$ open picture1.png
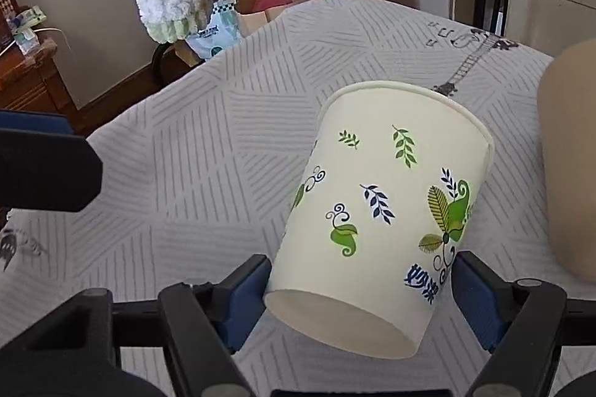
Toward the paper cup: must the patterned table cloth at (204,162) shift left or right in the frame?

Right.

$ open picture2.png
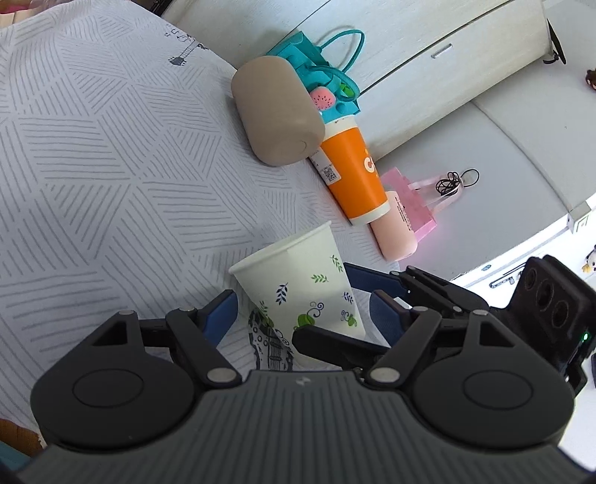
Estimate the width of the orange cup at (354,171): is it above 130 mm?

No.

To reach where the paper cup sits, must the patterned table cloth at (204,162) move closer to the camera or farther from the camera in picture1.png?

Closer.

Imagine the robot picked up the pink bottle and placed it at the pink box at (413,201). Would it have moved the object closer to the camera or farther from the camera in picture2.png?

Farther.

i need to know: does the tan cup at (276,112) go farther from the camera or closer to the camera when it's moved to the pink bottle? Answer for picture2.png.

Farther.

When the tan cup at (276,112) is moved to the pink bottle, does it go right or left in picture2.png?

Right.

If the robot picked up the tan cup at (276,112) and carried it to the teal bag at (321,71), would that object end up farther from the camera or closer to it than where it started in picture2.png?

Farther.

